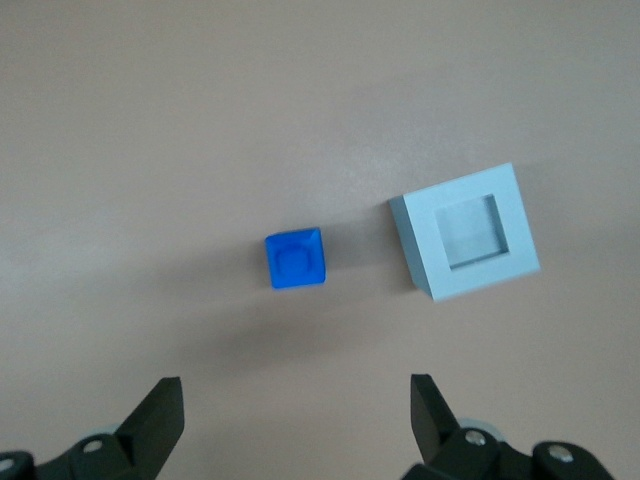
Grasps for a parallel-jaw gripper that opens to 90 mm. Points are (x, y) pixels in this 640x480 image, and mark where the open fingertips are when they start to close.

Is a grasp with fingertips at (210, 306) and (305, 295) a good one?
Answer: No

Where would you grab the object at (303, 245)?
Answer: [[261, 262], [336, 251]]

